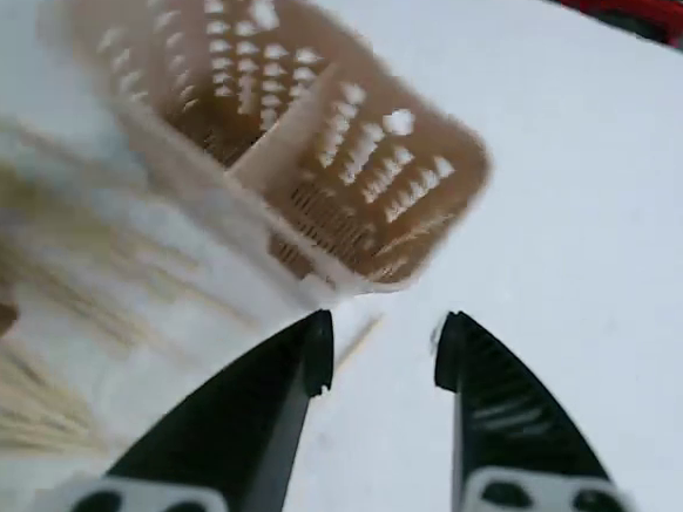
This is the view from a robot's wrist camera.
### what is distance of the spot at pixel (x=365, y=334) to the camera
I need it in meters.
Around 0.331 m

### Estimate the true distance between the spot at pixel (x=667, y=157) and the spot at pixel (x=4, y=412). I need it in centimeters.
Around 46.5 cm

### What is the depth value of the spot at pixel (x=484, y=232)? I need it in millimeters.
Around 356 mm

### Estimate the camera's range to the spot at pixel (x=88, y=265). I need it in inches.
Around 12.4 in

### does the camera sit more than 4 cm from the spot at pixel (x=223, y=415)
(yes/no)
Yes

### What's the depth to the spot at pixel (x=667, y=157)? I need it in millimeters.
Around 390 mm

